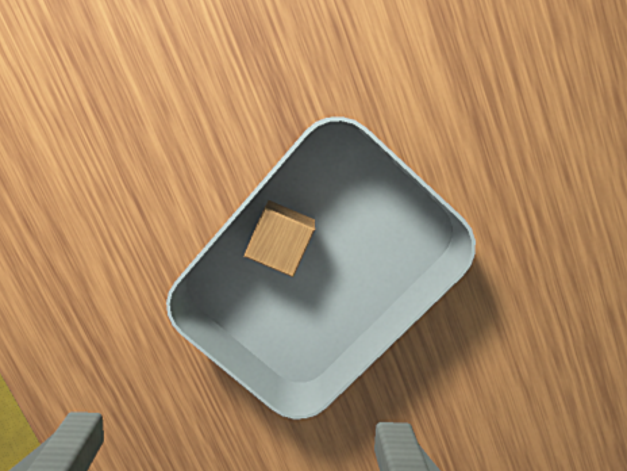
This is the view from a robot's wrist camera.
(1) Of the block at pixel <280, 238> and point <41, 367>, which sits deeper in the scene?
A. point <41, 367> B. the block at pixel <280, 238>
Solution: A
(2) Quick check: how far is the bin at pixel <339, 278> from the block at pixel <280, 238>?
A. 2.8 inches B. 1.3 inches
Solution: A
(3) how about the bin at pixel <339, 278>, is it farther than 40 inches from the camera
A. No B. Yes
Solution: A
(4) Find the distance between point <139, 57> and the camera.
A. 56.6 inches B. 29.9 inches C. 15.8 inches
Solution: C
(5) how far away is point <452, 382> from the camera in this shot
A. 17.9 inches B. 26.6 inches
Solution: A
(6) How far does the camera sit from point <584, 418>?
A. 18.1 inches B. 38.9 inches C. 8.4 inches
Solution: A
